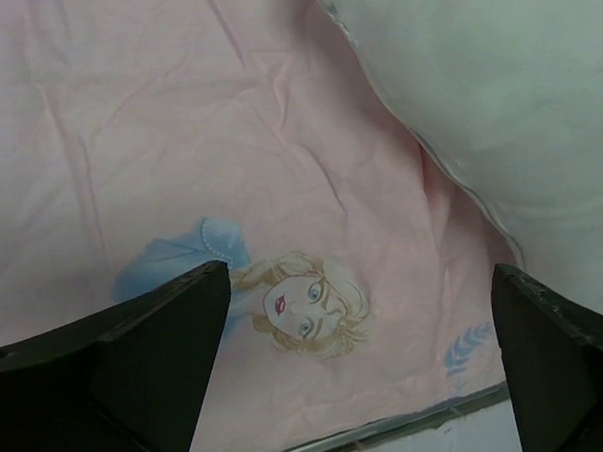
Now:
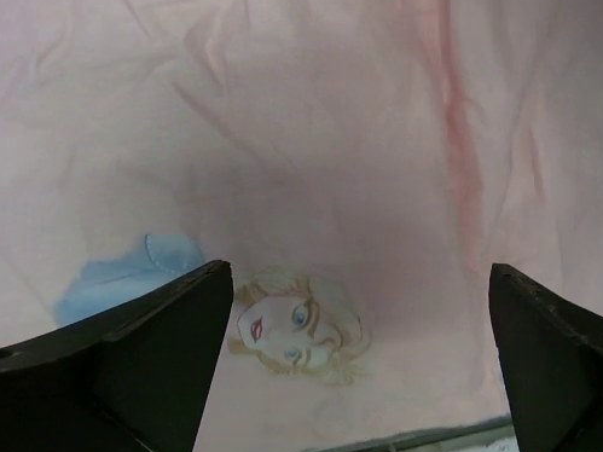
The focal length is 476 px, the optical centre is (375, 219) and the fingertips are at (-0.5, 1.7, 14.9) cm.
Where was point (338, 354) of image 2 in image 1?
[344, 322]
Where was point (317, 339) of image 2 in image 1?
[328, 310]
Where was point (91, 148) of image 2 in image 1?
[181, 144]
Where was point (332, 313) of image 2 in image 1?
[340, 290]
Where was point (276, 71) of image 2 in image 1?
[321, 102]
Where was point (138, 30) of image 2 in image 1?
[238, 63]
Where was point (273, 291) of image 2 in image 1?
[293, 273]
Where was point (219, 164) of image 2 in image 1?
[270, 166]
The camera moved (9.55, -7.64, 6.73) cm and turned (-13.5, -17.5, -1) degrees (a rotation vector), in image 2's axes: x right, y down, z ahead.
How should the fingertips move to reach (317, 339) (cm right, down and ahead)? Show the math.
Match in image 1: (328, 310)
Lens distortion: small
With the camera's turn undone = (328, 310) rotated by (13.5, 17.5, 1) degrees = (475, 197)
Disparity in x = 475 - 317 = 158 px
Pixels from centre = 475 - 375 = 100 px
Depth = (focal length * move right - pixels from centre * move ahead) / disparity = (476 * 9.55 - 100 * 6.73) / 158 = (4545.8 - 673) / 158 = 3872.8 / 158 = 24.5 cm
Right of the camera = (x - centre x) * depth / focal length = (317 - 375) * 24.5 / 476 = -3.0 cm
Down from the camera = (y - centre y) * depth / focal length = (339 - 219) * 24.5 / 476 = 6.2 cm
Offset = (right, down, depth) - fingertips = (-3.0, 6.2, 24.5) - (-0.5, 1.7, 14.9) = (-2.5, 4.5, 9.6) cm
If I closed now, would that point be between the fingertips? no
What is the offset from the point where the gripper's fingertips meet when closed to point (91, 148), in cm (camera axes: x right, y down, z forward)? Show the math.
Match in image 1: (181, 144)
Lens distortion: small
With the camera's turn undone = (181, 144) rotated by (13.5, 17.5, 1) degrees = (332, 30)
Disparity in x = 332 - 91 = 241 px
Pixels from centre = 332 - 375 = -43 px
Depth = (focal length * move right - pixels from centre * move ahead) / disparity = (476 * 9.55 - (-43) * 6.73) / 241 = (4545.8 - (-289.39)) / 241 = 4835.19 / 241 = 20.1 cm
Right of the camera = (x - centre x) * depth / focal length = (91 - 375) * 20.1 / 476 = -12.0 cm
Down from the camera = (y - centre y) * depth / focal length = (148 - 219) * 20.1 / 476 = -3.0 cm
Offset = (right, down, depth) - fingertips = (-12.0, -3.0, 20.1) - (-0.5, 1.7, 14.9) = (-11.5, -4.7, 5.2) cm
If I closed now, would that point be between the fingertips? no
